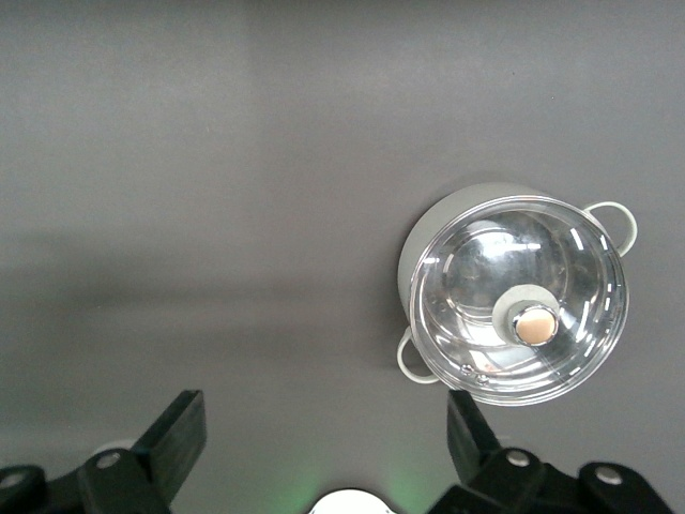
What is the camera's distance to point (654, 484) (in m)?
0.668

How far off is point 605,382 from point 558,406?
0.078m

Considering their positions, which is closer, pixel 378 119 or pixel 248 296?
pixel 378 119

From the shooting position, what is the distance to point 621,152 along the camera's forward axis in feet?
1.783

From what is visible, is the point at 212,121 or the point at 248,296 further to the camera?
the point at 248,296

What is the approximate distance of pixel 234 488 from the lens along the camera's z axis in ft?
2.306

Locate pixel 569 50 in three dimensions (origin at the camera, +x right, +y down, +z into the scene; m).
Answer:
(0.283, -0.262, 0.516)

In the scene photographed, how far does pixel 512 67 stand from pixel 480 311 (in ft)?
1.044

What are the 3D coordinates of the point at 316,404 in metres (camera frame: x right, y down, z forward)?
(-0.046, 0.231, 0.657)

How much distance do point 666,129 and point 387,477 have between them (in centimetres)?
65.3

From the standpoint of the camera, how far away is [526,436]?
2.151 feet

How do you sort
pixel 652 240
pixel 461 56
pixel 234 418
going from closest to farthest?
pixel 461 56 < pixel 652 240 < pixel 234 418

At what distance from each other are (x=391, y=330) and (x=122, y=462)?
0.532 meters

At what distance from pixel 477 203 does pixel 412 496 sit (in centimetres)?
52.2

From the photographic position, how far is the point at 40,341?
25.53 inches

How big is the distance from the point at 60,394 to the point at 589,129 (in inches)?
34.97

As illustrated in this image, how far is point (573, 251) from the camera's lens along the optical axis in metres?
0.518

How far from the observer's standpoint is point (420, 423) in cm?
65.8

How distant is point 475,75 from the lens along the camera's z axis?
528mm

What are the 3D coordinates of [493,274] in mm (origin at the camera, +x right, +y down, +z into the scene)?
(198, 21, 551)

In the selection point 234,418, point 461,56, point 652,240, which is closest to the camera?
point 461,56

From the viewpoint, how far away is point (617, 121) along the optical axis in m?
0.534

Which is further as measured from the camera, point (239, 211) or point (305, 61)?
point (239, 211)
